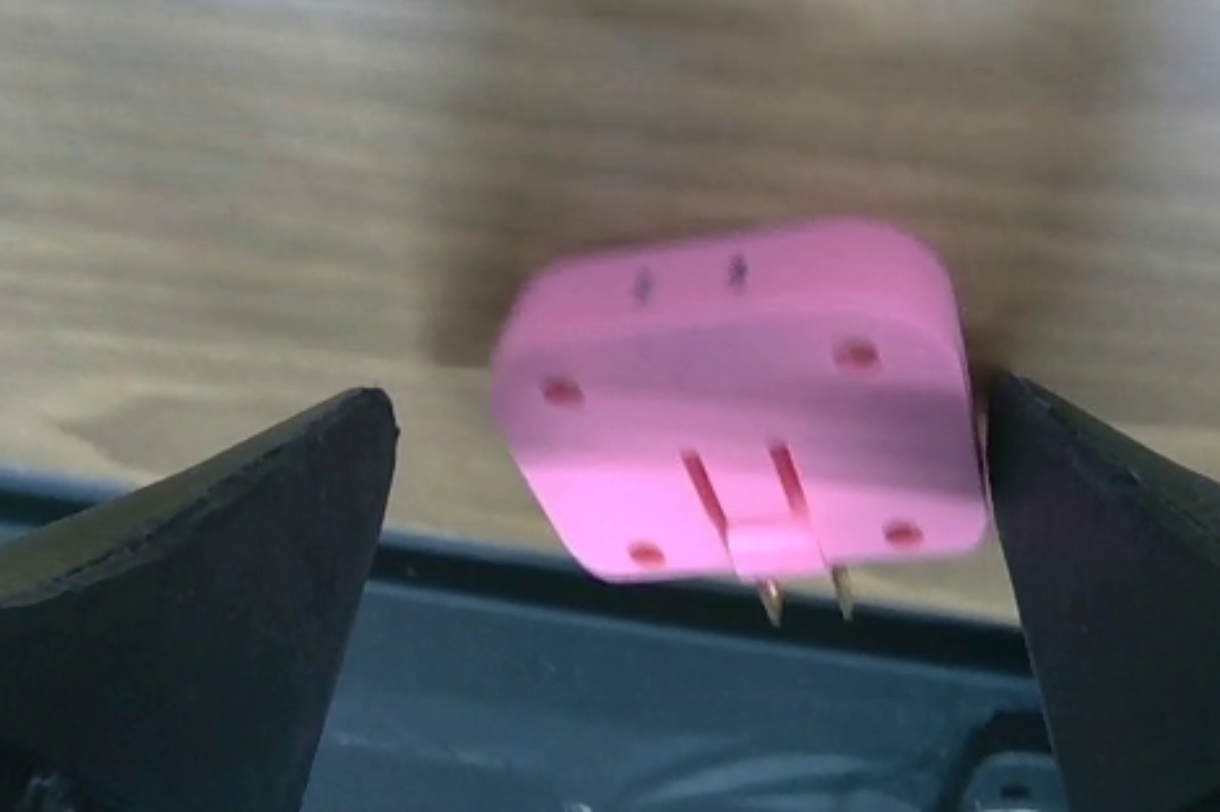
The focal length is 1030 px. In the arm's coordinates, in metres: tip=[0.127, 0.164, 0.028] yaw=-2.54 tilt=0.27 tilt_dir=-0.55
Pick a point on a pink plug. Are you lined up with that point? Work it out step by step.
Pink plug: pixel (745, 407)
Going straight down, the gripper lands at: (686, 405)
Error right in the picture ≈ 0.009 m
Error up in the picture ≈ 0.008 m
Picture right, in the arm's axes = (cos(yaw), sin(yaw)) = (cos(-2.54), sin(-2.54)) = (-0.824, -0.566)
Picture up, in the arm's axes = (-sin(yaw), cos(yaw)) = (0.566, -0.824)
Move = error right × picture right + error up × picture up = 0.009 × (-0.824, -0.566) + 0.008 × (0.566, -0.824) = (-0.003, -0.012) m
Target = tip + move = (0.127, 0.164) + (-0.003, -0.012) = (0.124, 0.152) m
Length of the move = √((-0.003)² + (-0.012)²) = 0.012 m
Lined up (within 0.02 m)? 0.012 < 0.02, so yes
